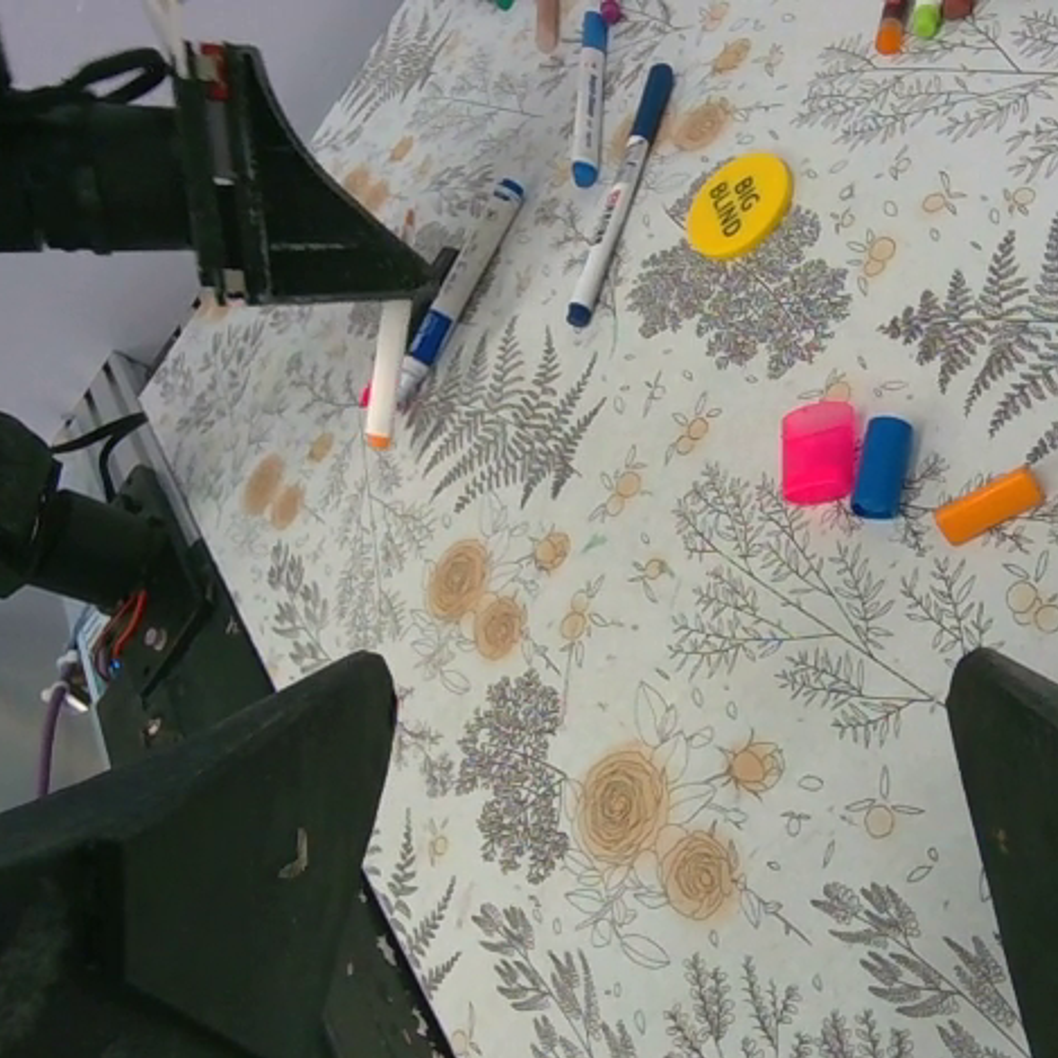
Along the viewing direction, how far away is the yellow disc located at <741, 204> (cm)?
40.9 centimeters
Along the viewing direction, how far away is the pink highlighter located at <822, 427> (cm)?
33.1 centimeters
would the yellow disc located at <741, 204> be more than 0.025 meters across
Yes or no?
yes
